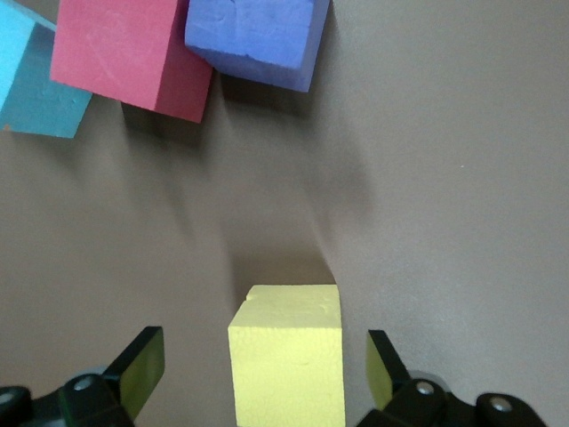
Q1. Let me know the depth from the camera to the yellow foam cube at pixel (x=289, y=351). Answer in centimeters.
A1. Approximately 17.2 cm.

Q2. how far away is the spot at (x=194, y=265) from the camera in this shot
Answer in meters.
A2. The depth is 0.243 m.

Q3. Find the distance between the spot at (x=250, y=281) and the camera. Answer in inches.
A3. About 9.4 in from the camera.

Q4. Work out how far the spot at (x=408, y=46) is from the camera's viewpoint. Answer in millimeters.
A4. Depth: 205 mm.

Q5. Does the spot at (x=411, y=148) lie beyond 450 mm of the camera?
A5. nope

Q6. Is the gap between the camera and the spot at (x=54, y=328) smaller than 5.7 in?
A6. nope

